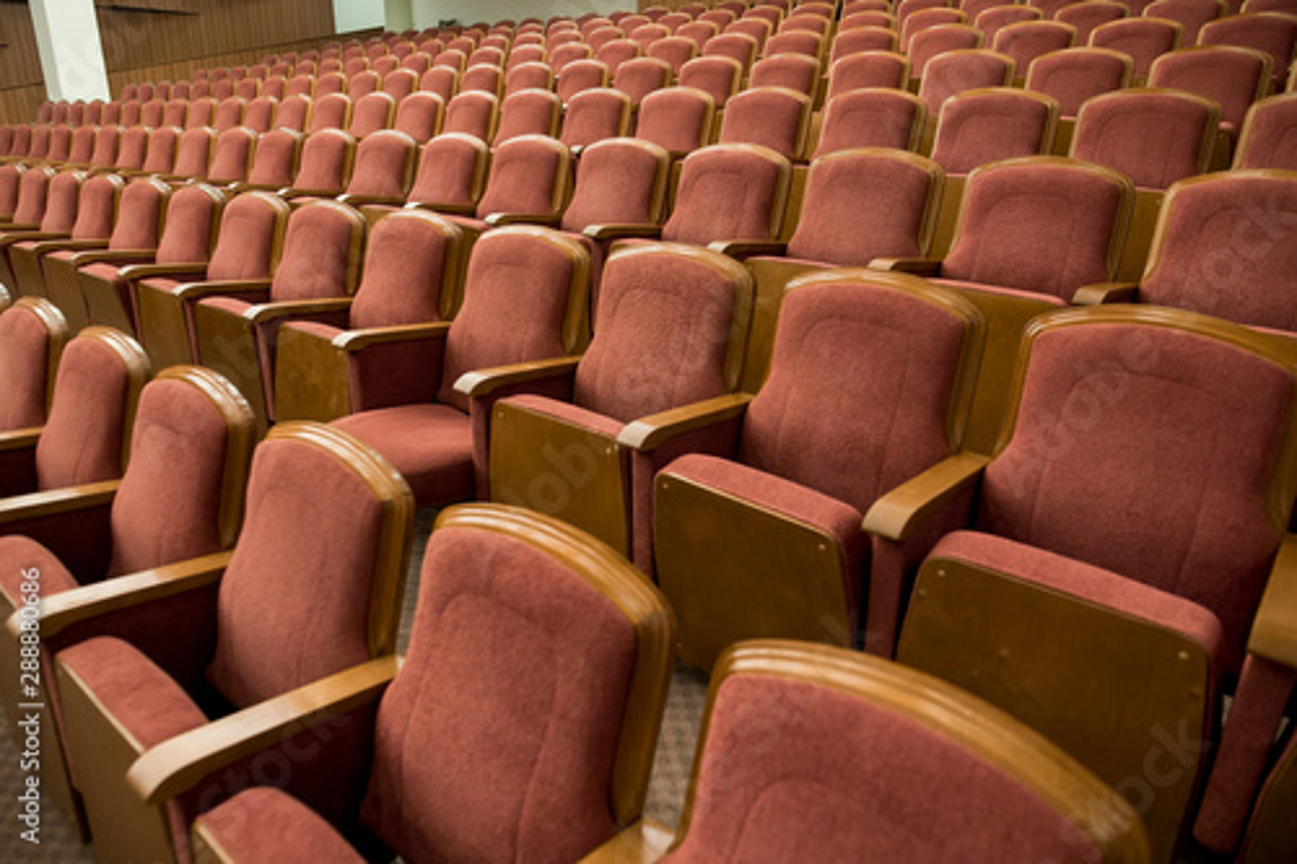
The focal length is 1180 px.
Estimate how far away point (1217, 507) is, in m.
1.897
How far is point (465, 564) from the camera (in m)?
1.535
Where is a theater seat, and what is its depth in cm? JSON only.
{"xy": [810, 463], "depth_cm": 236.7}
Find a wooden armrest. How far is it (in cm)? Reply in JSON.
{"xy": [255, 730], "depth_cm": 156.1}
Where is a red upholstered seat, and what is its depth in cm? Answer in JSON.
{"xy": [875, 771], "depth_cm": 114.6}
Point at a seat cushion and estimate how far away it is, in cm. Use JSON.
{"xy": [1085, 585], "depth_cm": 176.9}
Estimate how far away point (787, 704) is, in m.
1.204
